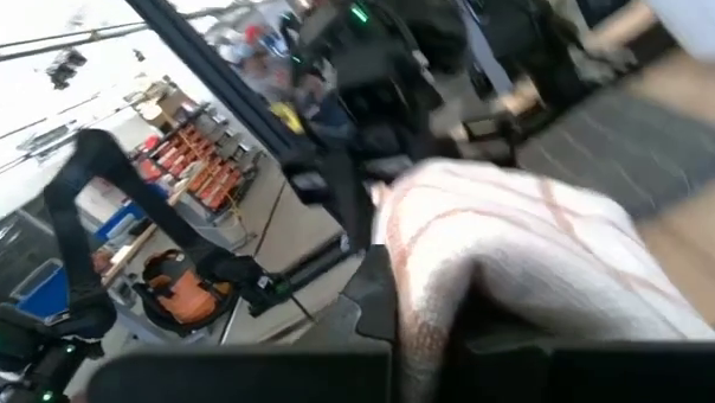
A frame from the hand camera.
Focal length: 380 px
the surface at (82, 179) distance from lens - 0.57 m
the surface at (416, 321) distance from lens - 0.07 m
the surface at (708, 23) distance from lens - 0.38 m
the surface at (503, 55) distance from lens - 0.50 m
the surface at (476, 146) distance from lens - 0.27 m
the surface at (540, 234) distance from lens - 0.07 m
direct distance the surface at (708, 23)–the surface at (82, 179) - 0.80 m
